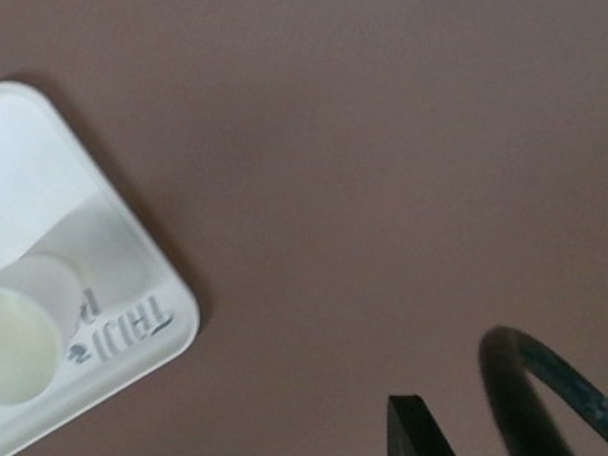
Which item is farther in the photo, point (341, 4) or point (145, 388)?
point (145, 388)

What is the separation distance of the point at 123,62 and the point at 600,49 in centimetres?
29.9

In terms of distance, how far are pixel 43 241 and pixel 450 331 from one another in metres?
0.286

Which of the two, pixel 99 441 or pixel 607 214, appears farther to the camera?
pixel 99 441

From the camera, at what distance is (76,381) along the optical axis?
47.6 cm

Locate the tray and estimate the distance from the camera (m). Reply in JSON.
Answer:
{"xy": [9, 181], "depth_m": 0.426}

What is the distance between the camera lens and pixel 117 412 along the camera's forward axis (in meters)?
0.490

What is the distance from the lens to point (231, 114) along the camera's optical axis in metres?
0.424

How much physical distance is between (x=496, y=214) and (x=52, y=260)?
0.298m

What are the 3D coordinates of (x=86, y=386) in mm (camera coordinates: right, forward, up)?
(-157, 478, -114)

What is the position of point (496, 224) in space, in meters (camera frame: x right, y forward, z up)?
(0.126, 0.457, 0.003)

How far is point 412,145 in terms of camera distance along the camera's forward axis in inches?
17.20

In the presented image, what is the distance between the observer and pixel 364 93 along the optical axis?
42.4 cm

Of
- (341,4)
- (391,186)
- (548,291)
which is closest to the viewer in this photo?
(341,4)

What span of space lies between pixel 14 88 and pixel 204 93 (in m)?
0.121

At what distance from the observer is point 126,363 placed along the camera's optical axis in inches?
18.63

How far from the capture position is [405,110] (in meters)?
0.429

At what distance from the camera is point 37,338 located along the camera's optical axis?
1.228 ft
